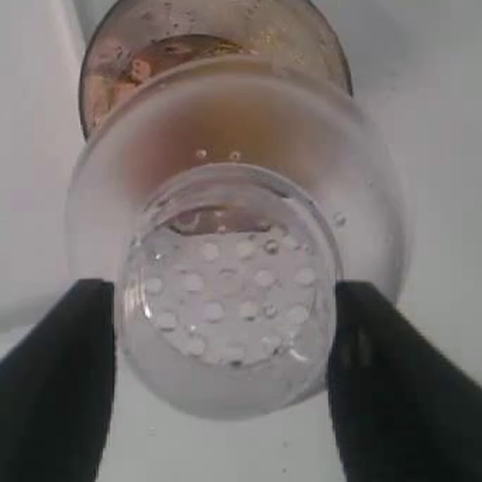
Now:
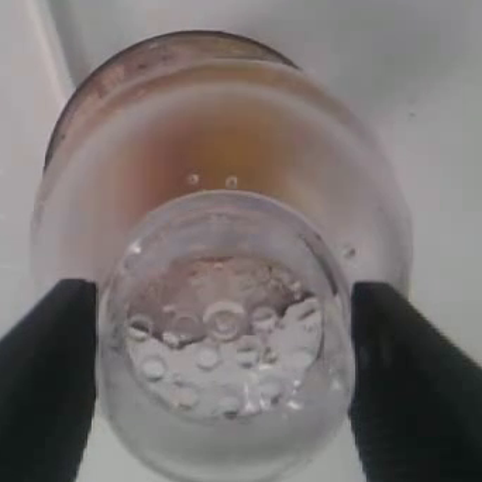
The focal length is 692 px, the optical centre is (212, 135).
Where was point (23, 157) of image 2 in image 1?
[35, 113]
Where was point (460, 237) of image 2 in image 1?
[438, 198]
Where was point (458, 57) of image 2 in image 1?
[436, 34]
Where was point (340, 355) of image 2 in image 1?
moved
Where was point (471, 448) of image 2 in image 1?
on the gripper
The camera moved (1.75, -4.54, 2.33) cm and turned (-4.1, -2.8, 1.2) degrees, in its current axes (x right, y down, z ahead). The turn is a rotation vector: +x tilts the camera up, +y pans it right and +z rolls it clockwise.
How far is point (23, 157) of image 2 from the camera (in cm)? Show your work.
Same point in image 1: (35, 113)
Lens distortion: small
With the camera's turn undone = (35, 113) rotated by (4.1, 2.8, -1.2) degrees = (69, 67)
Shift in y = 67 - 157 = -90 px
Pixels from centre = 67 - 135 = -68 px
Depth = (focal length · move down - pixels from centre · move ahead) / shift = (692 · (-4.54) - (-68) · 2.33) / (-90) = (-3141.68 - (-158.44)) / (-90) = -2983.24 / (-90) = 33.1 cm
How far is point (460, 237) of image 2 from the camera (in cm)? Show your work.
Same point in image 1: (438, 198)
Lens distortion: small
With the camera's turn undone = (438, 198) rotated by (4.1, 2.8, -1.2) degrees = (476, 144)
Shift in y = 144 - 237 = -93 px
Pixels from centre = 144 - 135 = 9 px
Depth = (focal length · move down - pixels from centre · move ahead) / shift = (692 · (-4.54) - 9 · 2.33) / (-93) = (-3141.68 - 20.97) / (-93) = -3162.65 / (-93) = 34.0 cm
